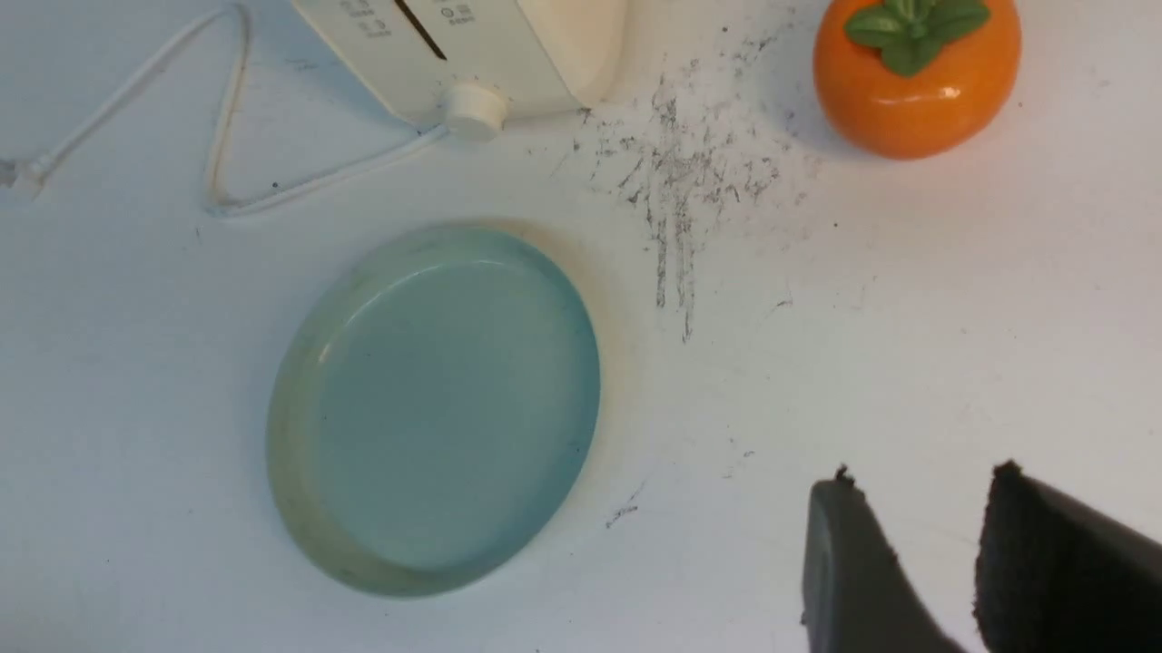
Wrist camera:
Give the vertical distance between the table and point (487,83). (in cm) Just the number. 5.9
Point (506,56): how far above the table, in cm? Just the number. 7.5
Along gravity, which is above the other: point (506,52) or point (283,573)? point (506,52)
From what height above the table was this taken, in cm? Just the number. 35.9
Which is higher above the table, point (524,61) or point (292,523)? point (524,61)
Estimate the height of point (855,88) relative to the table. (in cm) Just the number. 5.2
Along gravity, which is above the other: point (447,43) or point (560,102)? point (447,43)
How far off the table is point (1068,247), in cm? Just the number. 0.0
